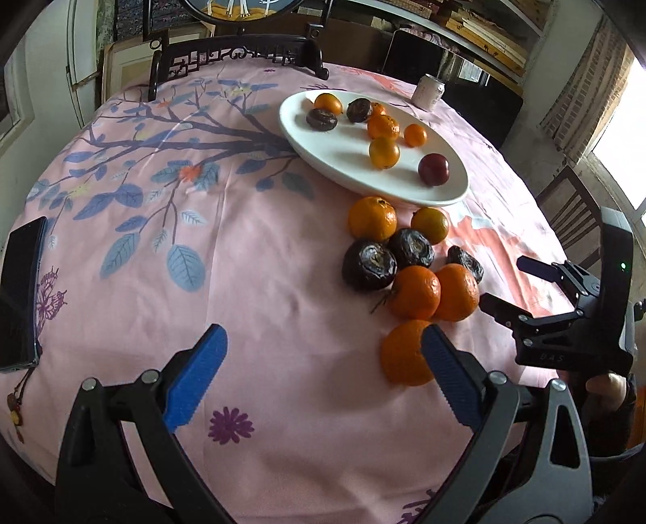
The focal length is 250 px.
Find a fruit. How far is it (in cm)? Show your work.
Position in the image: (371, 217)
Edge pixels: (372, 196), (372, 240)
Size in pixels = 240 - 196 = 44 px
True size ~ 3.5 cm
Depth = focal length * true size / size in pixels = 250 * 3.5 / 44 = 19.9 cm
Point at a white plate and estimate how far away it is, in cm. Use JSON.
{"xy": [337, 153], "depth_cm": 27.0}
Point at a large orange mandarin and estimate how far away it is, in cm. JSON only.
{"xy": [404, 364], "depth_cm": 13.4}
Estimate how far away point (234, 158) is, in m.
0.24
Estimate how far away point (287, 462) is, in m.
0.10
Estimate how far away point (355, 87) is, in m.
0.47
